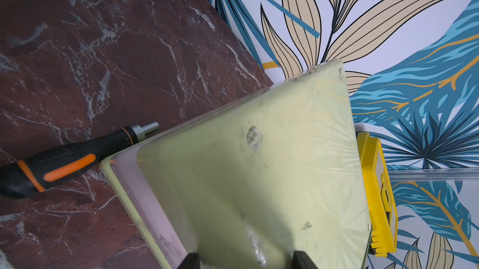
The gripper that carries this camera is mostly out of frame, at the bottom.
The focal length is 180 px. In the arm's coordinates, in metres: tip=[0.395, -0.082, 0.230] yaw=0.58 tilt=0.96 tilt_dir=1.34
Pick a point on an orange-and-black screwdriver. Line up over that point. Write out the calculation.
Orange-and-black screwdriver: at (72, 163)
Spot straight below the gripper: (245, 259)
Offset right in the image ≈ -0.064 m
Offset up in the image ≈ 0.056 m
Image right, in the arm's axes = (cos(yaw), sin(yaw)) = (cos(0.58), sin(0.58)) = (0.836, 0.548)
Image up, in the arm's axes = (-sin(yaw), cos(yaw)) = (-0.548, 0.836)
Move = offset right * image right + offset up * image up = -0.064 * (0.836, 0.548) + 0.056 * (-0.548, 0.836) = (-0.084, 0.012) m
Goal = tip + move = (0.395, -0.082) + (-0.084, 0.012) = (0.311, -0.070) m
Length of the move = sqrt((-0.084)^2 + 0.012^2) = 0.085 m
Lined up already (within 0.02 m)? 0.085 >= 0.02, so no
